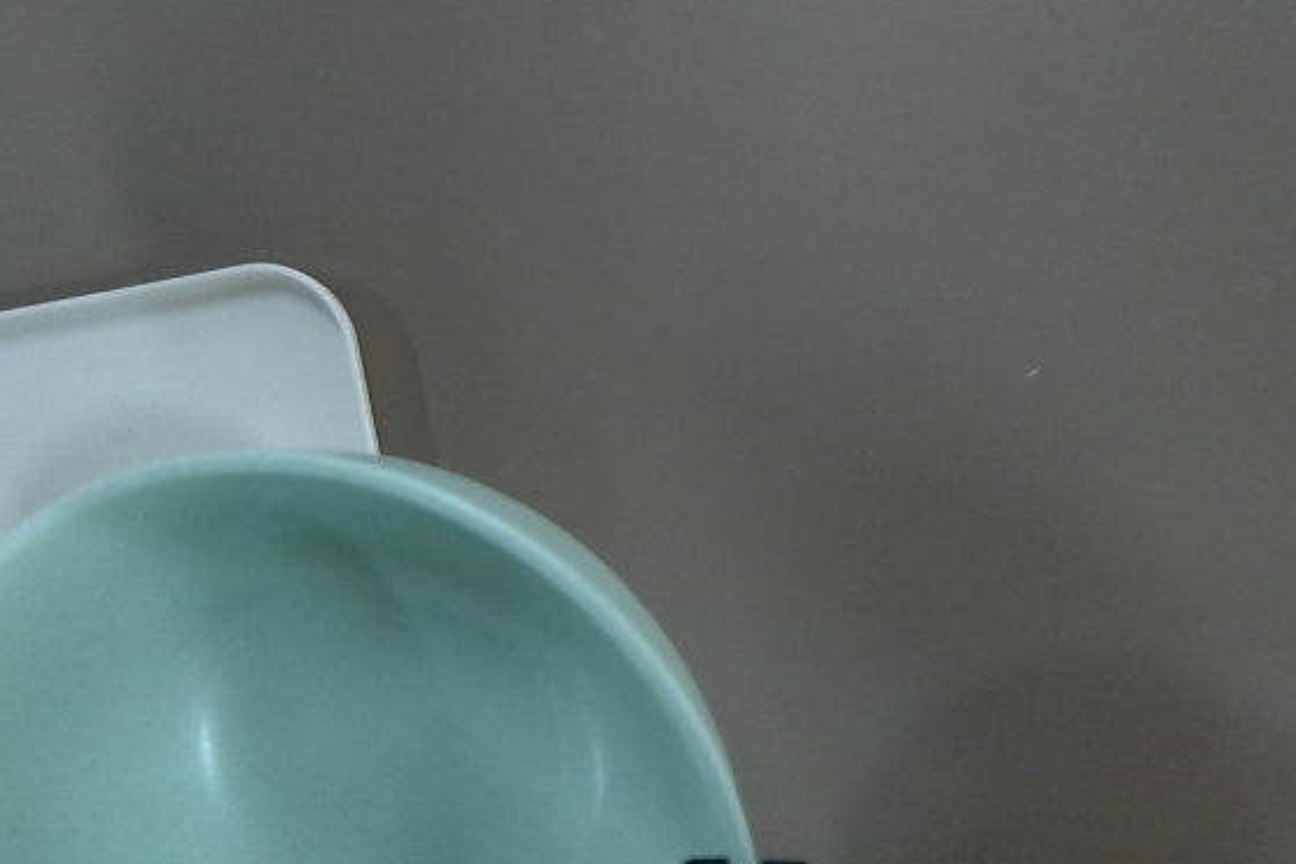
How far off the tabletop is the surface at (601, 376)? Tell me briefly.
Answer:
It's 0.0 cm up.
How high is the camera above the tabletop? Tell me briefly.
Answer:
The camera is at 38.0 cm.
